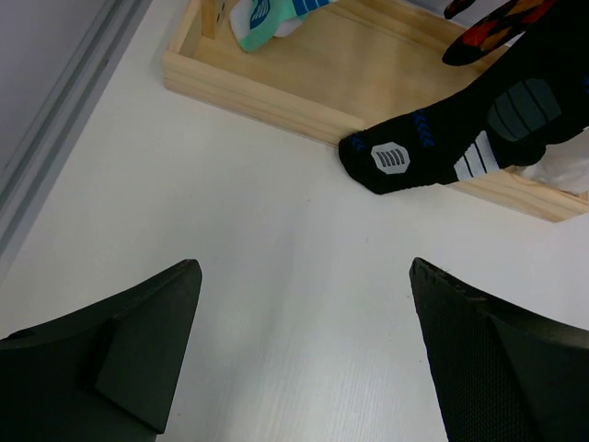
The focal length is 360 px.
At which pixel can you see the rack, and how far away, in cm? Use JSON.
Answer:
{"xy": [267, 108], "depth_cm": 42.7}

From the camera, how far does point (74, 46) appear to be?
1.498 feet

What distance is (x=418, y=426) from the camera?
0.38 m

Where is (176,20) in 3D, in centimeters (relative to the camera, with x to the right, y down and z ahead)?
(-16.2, -26.5, 47.0)

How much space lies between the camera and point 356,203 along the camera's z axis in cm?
44.9

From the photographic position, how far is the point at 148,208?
38.8 centimetres

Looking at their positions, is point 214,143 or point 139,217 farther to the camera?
point 214,143

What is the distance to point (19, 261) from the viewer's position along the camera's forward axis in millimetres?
344

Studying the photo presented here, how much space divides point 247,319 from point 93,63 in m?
0.37

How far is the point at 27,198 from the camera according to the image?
1.235ft

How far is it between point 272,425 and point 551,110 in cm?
36.6

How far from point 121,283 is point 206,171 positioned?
0.493ft

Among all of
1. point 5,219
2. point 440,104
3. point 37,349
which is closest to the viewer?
point 37,349

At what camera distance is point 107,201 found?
1.247 feet

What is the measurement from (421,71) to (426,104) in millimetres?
59

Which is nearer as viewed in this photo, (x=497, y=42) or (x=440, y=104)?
(x=440, y=104)

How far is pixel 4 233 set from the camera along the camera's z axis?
36.2cm

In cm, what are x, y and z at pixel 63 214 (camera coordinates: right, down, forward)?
(-24.3, -0.8, 36.6)
